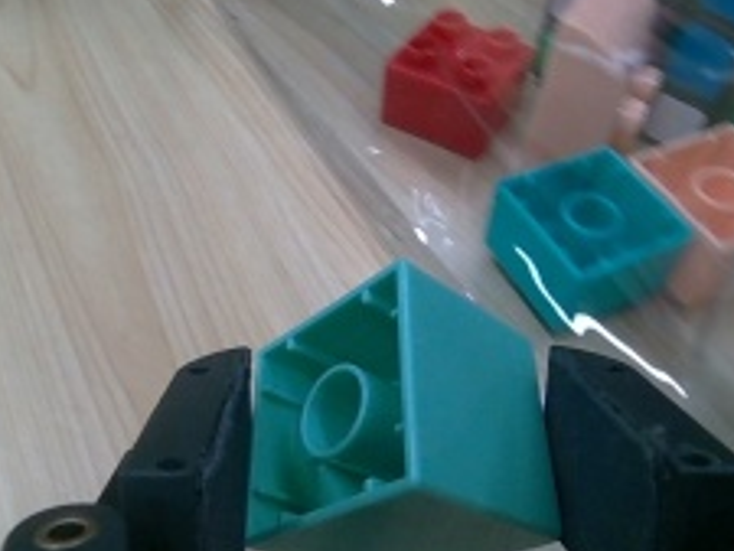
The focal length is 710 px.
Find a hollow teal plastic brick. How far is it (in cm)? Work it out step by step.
Position in the image: (585, 229)
Endpoints: (510, 275), (654, 193)
Span in pixels = sqrt((654 - 510)**2 + (275 - 193)**2) = 166 px
Physical span ~ 3.6 cm
Distance = focal length * physical span / span in pixels = 710 * 3.6 / 166 = 15.4 cm
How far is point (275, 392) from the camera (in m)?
0.10
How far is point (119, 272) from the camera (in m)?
0.17
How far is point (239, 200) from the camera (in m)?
0.19
